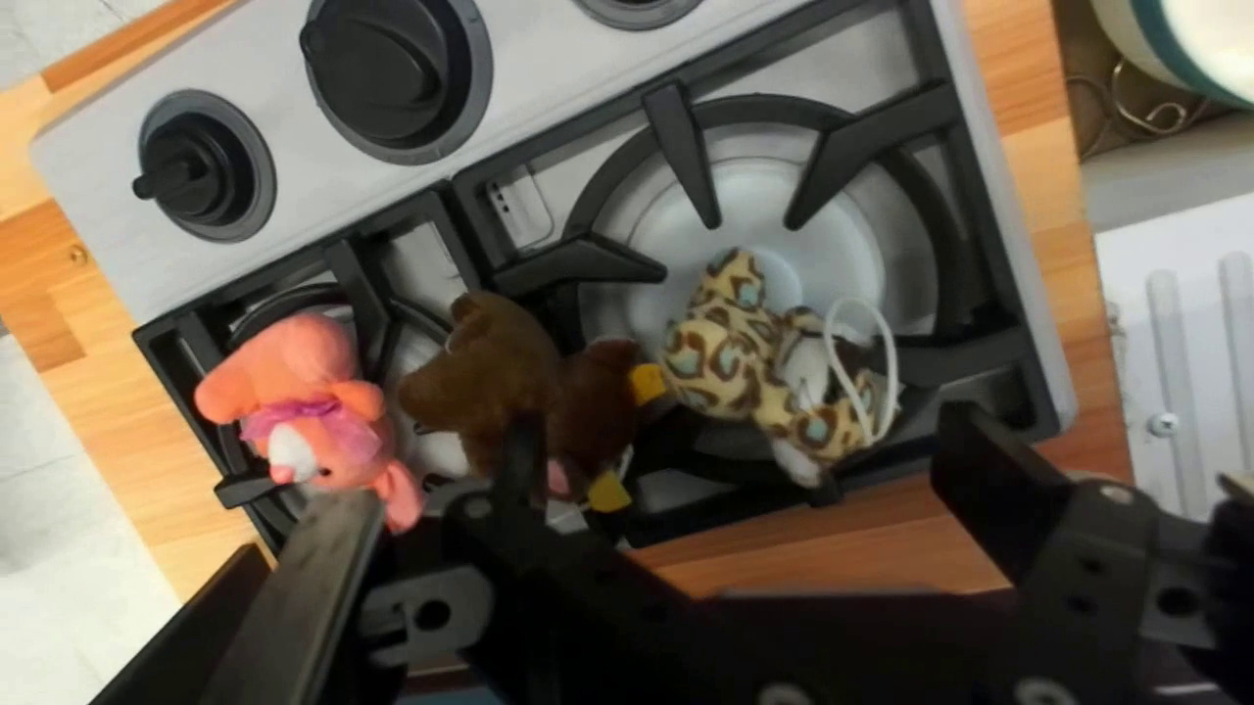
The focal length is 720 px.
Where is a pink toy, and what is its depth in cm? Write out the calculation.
Position in the image: (313, 386)
Opposite edges: (276, 485), (372, 384)
Size in the image = √((372 - 276)² + (485 - 384)²) = 139 px
Real size ≈ 4.3 cm
Distance = focal length · real size / size in the image = 720 · 4.3 / 139 = 22.3 cm
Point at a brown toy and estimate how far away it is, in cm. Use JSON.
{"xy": [499, 361], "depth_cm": 19.3}
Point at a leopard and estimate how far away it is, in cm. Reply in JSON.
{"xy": [724, 361], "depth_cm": 17.6}
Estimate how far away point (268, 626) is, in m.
0.09
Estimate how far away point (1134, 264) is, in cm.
20.8
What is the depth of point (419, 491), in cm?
24.5
